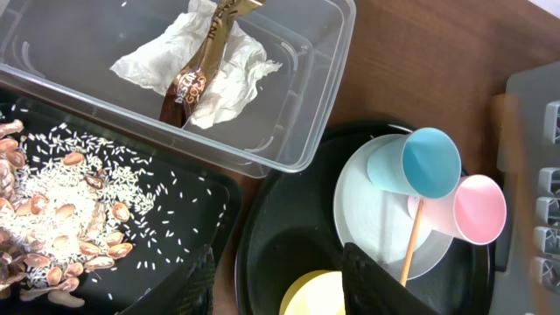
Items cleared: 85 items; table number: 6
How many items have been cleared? 85 items have been cleared.
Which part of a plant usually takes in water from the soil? The roots usually take in water from the soil.
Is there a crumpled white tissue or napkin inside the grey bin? Yes, a crumpled white tissue or napkin is lying in the grey bin.
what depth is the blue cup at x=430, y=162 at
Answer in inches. 13 inches
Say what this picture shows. It shows a tabletop seen from above, with a grey bin holding a wrapper and crumpled white paper, a black tray of scattered food bits, and a dark round tray with colourful cups and dishes.
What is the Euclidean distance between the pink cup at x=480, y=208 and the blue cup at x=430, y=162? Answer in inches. 3 inches
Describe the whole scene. A brown table is seen from above, with a grey plastic bin at the top holding crumpled white paper and a shiny brown and gold wrapper. At the lower left, a black tray is covered with pale grains and brown nut-like pieces. On the right, a dark round tray holds a white plate, blue and pink cups, a thin stick and a yellow dish.
